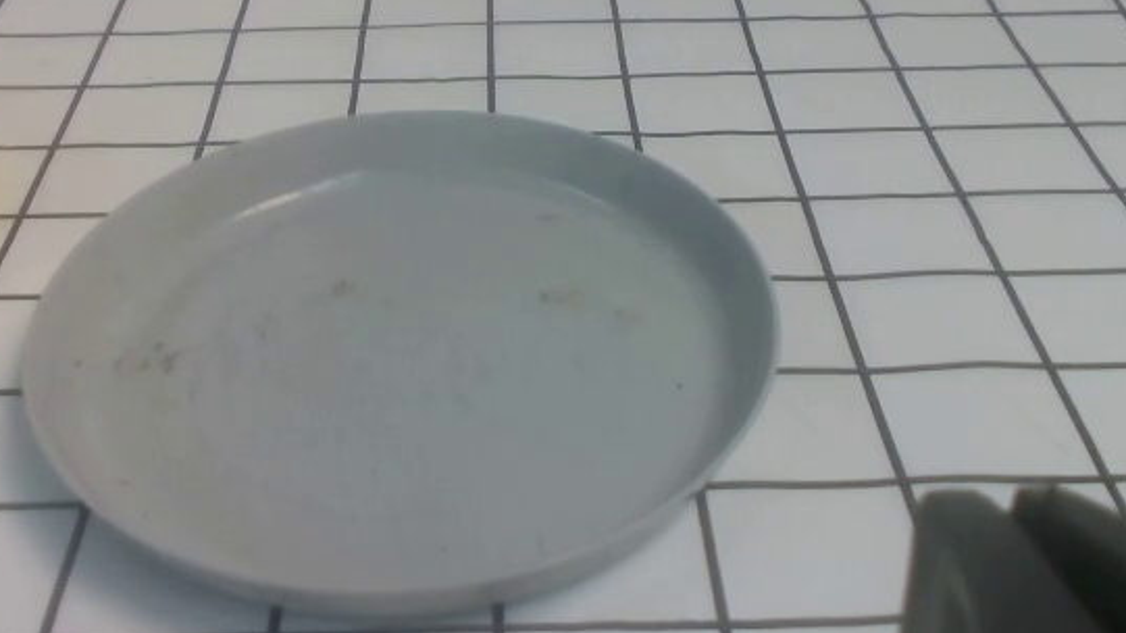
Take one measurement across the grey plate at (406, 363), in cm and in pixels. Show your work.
True size ≈ 18.7 cm
Edge pixels: (23, 364), (773, 364)
Size in pixels = 773 - 23 = 750 px
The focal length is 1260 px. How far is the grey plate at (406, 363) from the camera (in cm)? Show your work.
Distance from the camera = focal length × true size / size in pixels = 1260 × 18.7 / 750 = 31.4 cm
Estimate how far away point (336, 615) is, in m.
0.271
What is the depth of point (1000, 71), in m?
0.461
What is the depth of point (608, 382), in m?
0.333
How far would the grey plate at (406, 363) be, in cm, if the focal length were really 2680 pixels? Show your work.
Distance from the camera = focal length × true size / size in pixels = 2680 × 18.7 / 750 = 66.8 cm
